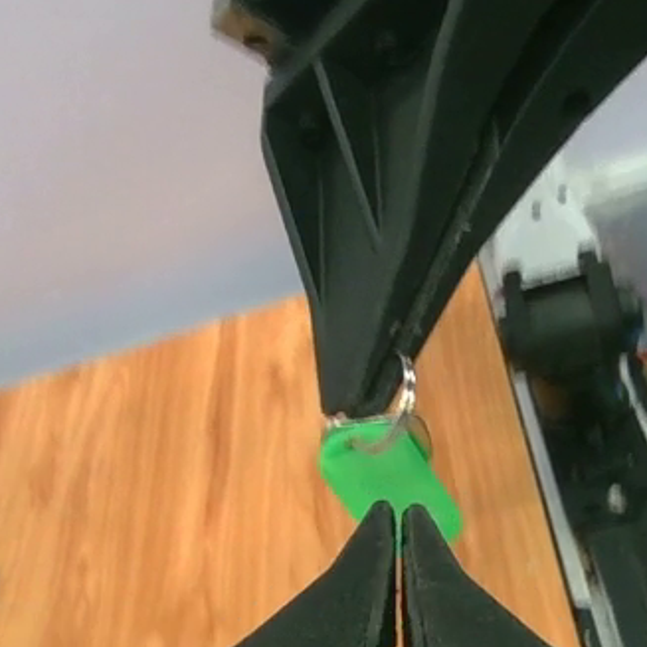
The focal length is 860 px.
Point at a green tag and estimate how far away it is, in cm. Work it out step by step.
Pixel: (369, 477)
Opposite edges: (353, 514), (425, 460)
Apparent size = sqrt((425 - 353)^2 + (514 - 460)^2) = 90 px
True size ≈ 2.0 cm
Distance from the camera = focal length * true size / apparent size = 860 * 2.0 / 90 = 19.1 cm
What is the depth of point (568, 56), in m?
0.17
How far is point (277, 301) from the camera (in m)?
0.92
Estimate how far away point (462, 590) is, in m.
0.10
